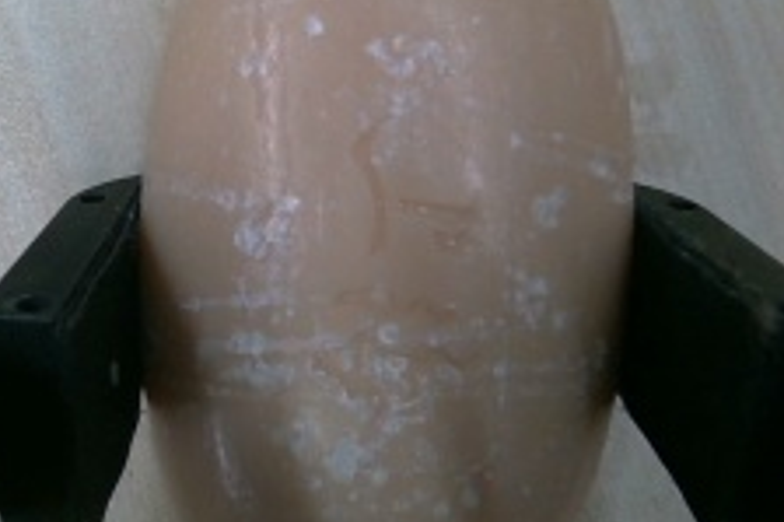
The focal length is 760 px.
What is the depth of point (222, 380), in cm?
7.5
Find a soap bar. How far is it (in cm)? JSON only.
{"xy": [386, 197], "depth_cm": 7.1}
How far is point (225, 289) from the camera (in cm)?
7.4
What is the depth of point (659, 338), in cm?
8.0
